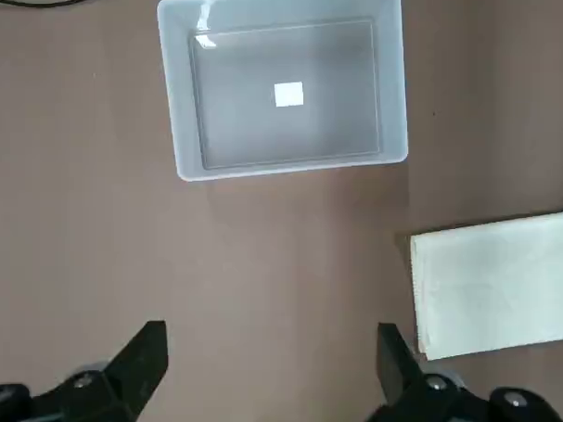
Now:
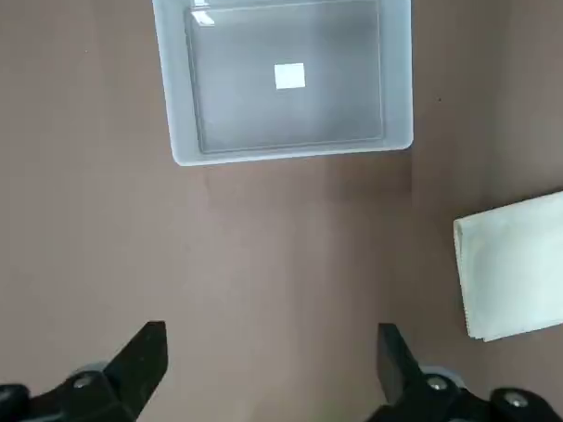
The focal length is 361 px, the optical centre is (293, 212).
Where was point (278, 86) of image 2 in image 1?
[278, 104]
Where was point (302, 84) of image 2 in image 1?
[301, 102]
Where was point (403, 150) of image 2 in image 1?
[399, 163]
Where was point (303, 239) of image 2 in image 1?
[304, 252]
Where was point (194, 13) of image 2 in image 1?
[197, 37]
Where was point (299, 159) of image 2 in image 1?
[299, 174]
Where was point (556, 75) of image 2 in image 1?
[545, 91]
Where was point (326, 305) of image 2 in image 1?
[327, 317]
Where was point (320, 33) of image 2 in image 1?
[318, 54]
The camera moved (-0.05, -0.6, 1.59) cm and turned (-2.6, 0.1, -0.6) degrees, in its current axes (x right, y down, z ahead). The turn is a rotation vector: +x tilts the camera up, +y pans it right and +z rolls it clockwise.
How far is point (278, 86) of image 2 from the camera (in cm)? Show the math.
Match in image 1: (278, 104)
Lens distortion: small
Corrected for the turn = (278, 104) rotated by (2.6, -0.1, 0.6) degrees = (278, 86)
Parallax in x = 278 - 278 = 0 px, too small to triangulate
Depth by eye ≈ 56.4 cm
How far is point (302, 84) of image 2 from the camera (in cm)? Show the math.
Match in image 1: (301, 102)
Lens distortion: small
Corrected for the turn = (301, 102) rotated by (2.6, -0.1, 0.6) degrees = (302, 84)
Parallax in x = 302 - 302 = 0 px, too small to triangulate
Depth by eye ≈ 56.4 cm
